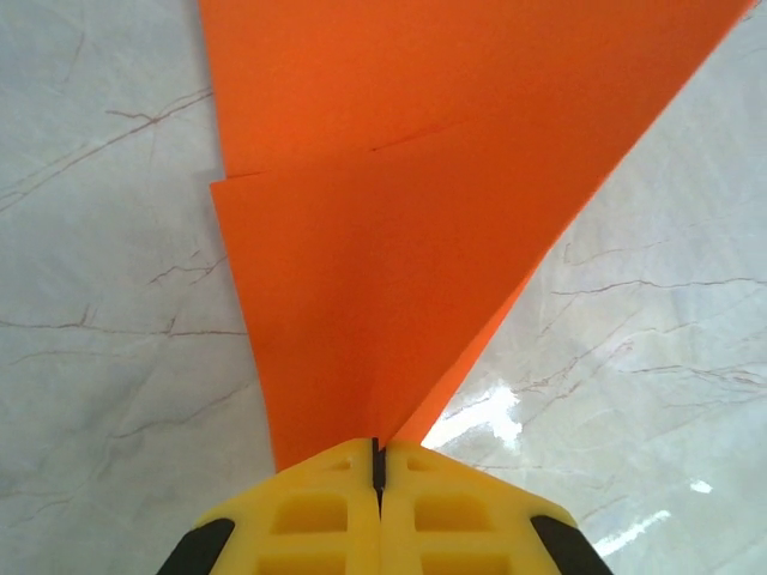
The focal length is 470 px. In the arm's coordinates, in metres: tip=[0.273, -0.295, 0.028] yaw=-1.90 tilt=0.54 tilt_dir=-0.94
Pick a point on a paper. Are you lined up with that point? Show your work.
Paper: at (394, 240)
Where the gripper would land: (364, 448)
Offset right in the image ≈ 0.006 m
Offset up in the image ≈ 0.045 m
Image right, in the arm's axes = (cos(yaw), sin(yaw)) = (cos(-1.90), sin(-1.90)) = (-0.323, -0.946)
Image up, in the arm's axes = (-sin(yaw), cos(yaw)) = (0.946, -0.323)
Move = offset right × image right + offset up × image up = 0.006 × (-0.323, -0.946) + 0.045 × (0.946, -0.323) = (0.041, -0.020) m
Goal = tip + move = (0.273, -0.295) + (0.041, -0.020) = (0.314, -0.315) m
Length of the move = √(0.041² + (-0.020)²) = 0.046 m
Lined up (within 0.02 m)? 0.046 ≥ 0.02, so no
